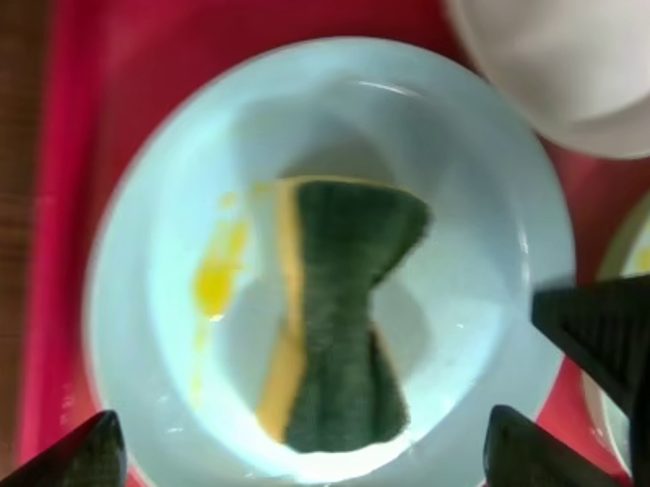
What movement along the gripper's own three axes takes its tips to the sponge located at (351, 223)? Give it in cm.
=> right by 1.5, up by 0.2, forward by 9.4
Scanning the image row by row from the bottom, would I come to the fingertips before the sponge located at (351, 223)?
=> yes
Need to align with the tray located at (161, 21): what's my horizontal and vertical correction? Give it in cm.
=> left by 4.8, up by 6.4
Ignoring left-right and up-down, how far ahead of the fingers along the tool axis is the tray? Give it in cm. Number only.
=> 12.0
